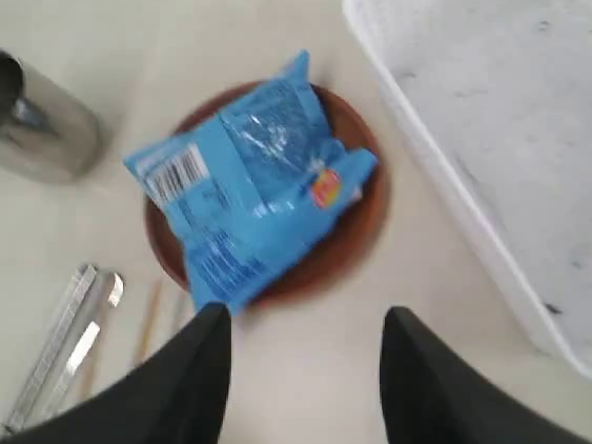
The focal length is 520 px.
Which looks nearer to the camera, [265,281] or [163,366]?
[163,366]

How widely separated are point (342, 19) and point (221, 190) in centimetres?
15.4

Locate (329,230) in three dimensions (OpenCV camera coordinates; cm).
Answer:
(2.0, 0.5, 30.2)

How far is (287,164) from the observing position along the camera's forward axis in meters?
0.273

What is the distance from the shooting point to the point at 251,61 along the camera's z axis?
0.353 m

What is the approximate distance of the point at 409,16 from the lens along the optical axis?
28.7 centimetres

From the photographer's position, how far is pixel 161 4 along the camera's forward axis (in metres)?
0.384

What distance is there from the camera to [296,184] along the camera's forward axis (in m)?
0.265

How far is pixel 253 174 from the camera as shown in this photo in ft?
0.897

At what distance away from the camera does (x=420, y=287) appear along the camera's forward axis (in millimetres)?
291

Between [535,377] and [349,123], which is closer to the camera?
[535,377]

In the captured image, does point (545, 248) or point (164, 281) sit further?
point (164, 281)

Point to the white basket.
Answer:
[506, 138]

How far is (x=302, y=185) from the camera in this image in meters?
0.265

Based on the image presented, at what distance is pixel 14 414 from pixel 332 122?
266 mm

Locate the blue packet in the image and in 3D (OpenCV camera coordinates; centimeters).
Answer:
(248,196), at (-2.5, -1.3, 27.0)

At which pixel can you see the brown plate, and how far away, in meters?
[364,217], 0.294 meters

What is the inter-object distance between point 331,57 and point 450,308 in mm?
175

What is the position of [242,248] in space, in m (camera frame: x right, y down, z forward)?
(-0.028, 0.014, 0.270)

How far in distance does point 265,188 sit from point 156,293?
11.1 cm
